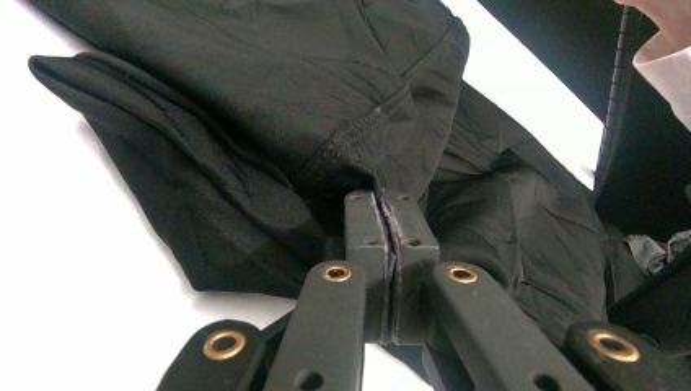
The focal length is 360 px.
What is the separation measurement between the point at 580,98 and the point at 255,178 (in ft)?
1.403

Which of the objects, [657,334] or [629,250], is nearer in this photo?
[657,334]

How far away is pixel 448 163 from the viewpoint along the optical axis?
0.638ft

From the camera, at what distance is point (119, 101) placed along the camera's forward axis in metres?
0.093

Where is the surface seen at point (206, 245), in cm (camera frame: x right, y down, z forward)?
(-3.6, 1.3, 9.0)

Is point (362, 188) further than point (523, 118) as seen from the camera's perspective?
No

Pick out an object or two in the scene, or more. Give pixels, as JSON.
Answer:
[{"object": "dark cloth", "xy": [343, 123]}]

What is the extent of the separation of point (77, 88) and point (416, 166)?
0.120 meters

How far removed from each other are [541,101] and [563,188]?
124 mm

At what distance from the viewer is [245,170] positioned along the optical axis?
103 mm

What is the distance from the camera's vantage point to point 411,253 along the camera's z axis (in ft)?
0.246

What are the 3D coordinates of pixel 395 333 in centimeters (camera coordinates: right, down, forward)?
(1.1, 3.1, 8.0)

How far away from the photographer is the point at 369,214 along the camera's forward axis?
0.093 meters

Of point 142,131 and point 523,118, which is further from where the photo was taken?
point 523,118

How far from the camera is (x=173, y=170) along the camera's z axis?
0.092 meters

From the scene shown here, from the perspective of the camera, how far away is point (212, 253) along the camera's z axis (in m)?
0.090

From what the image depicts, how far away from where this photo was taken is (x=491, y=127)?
0.232 metres
